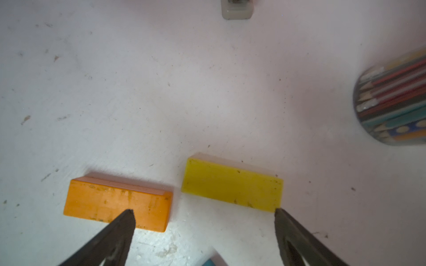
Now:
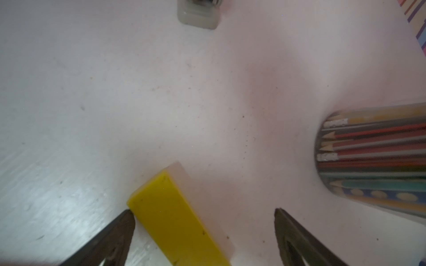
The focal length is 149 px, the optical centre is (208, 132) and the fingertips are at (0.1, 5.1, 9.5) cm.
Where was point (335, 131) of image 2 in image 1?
[371, 80]
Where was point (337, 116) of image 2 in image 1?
[373, 68]
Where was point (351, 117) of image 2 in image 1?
[388, 64]
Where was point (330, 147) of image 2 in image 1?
[369, 95]
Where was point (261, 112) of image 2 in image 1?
[295, 75]
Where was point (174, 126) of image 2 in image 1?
[227, 91]
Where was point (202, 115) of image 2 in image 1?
[246, 81]
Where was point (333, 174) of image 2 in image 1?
[375, 119]
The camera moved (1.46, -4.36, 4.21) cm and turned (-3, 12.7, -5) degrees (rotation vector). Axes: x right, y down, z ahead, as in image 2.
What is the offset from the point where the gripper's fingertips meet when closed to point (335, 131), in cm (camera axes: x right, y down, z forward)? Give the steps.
Same point in image 1: (371, 80)
Lens distortion: small, but non-square pixels can throw off triangulation
Depth ≈ 13.7 cm
Right of the camera = (x − centre x) × depth ÷ focal length = (335 − 208) × 13.7 ÷ 149 = 11.7 cm
Down from the camera = (y − centre y) × depth ÷ focal length = (131 − 132) × 13.7 ÷ 149 = -0.1 cm
From the fingertips = (right, down, depth) − fingertips = (11.7, -0.1, 13.7) − (0.1, 5.1, 9.5) = (11.6, -5.2, 4.2) cm
If I closed now, would that point be between the fingertips? no
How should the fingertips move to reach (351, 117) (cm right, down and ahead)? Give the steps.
Same point in image 1: (388, 64)
Lens distortion: small, but non-square pixels can throw off triangulation
Depth ≈ 13.2 cm
Right of the camera ≈ 12.8 cm
Down from the camera ≈ -1.2 cm
From the fingertips = (right, down, depth) − fingertips = (12.8, -1.2, 13.2) − (0.1, 5.1, 9.5) = (12.7, -6.3, 3.7) cm
If I closed now, would that point be between the fingertips? no
